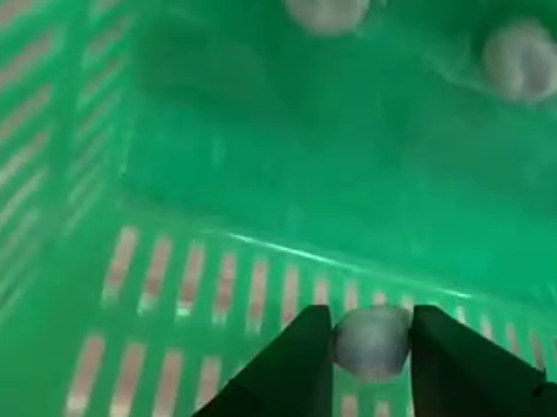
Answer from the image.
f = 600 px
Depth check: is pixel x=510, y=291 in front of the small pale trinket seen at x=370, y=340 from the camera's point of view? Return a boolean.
False
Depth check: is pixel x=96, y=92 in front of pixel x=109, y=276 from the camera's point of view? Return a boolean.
True
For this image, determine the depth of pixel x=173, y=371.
10.7cm.
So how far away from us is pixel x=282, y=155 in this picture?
11.5cm.
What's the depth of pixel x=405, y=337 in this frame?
9.8cm.
